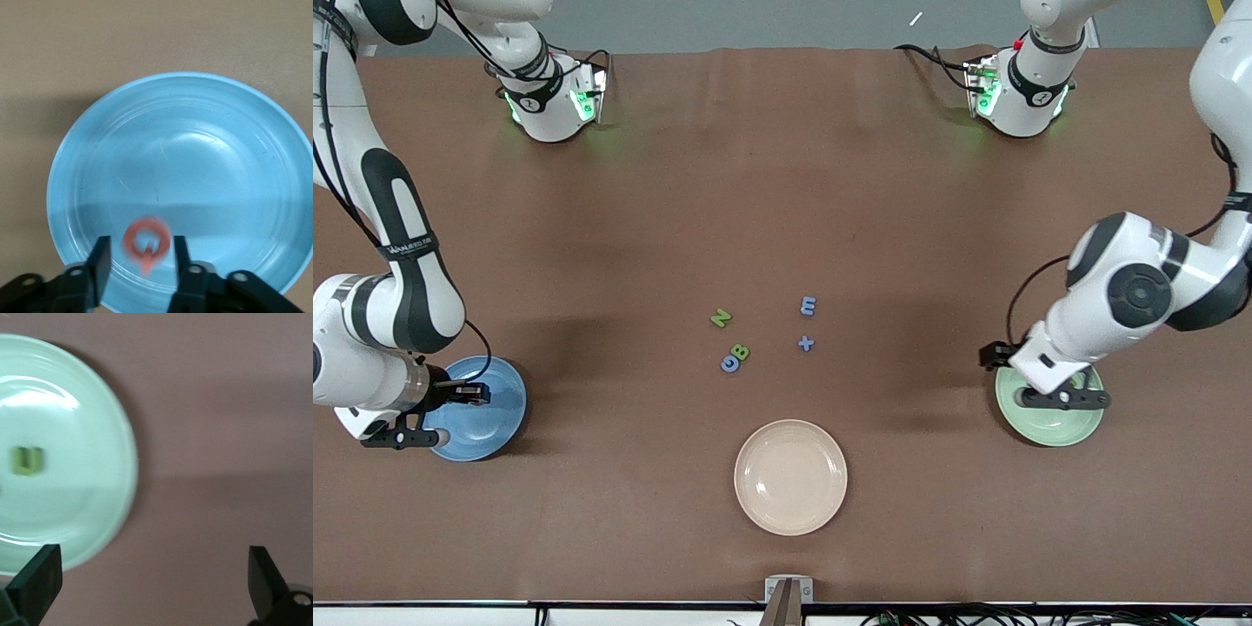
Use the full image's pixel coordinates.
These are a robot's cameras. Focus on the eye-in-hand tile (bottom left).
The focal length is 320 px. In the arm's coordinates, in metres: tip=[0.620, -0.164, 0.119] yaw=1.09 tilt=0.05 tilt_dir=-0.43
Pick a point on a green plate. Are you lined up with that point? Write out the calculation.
Green plate: pixel (73, 380)
Going straight down, the gripper lands at: (163, 492)
Offset right in the picture ≈ -0.068 m
Offset up in the picture ≈ 0.100 m
Picture right, in the arm's axes = (cos(yaw), sin(yaw)) = (cos(1.09), sin(1.09)) = (0.462, 0.887)
Picture up, in the arm's axes = (-sin(yaw), cos(yaw)) = (-0.887, 0.462)
Move = offset right * picture right + offset up * picture up = -0.068 * (0.462, 0.887) + 0.100 * (-0.887, 0.462) = (-0.120, -0.014) m
Target = tip + move = (0.620, -0.164) + (-0.120, -0.014) = (0.500, -0.178) m
Length of the move = sqrt((-0.120)^2 + (-0.014)^2) = 0.121 m
Lined up (within 0.02 m)? 0.121 >= 0.02, so no
